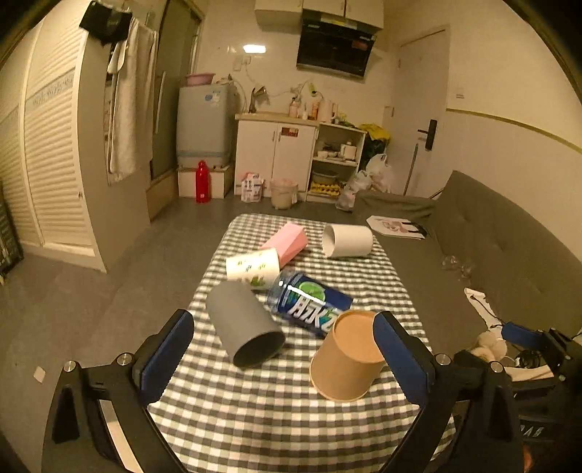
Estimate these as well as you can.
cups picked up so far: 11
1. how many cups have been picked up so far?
11 cups have been picked up so far.
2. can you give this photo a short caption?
a robot gripper reaches toward cups and a can on a checked tablecloth in a small room with a kitchen area.
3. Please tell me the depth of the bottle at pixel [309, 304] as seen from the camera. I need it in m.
Approximately 0.282 m.
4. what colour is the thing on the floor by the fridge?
it's red.
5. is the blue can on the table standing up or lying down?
lying on its side
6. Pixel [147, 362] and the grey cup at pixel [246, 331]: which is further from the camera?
That would be the grey cup at pixel [246, 331].
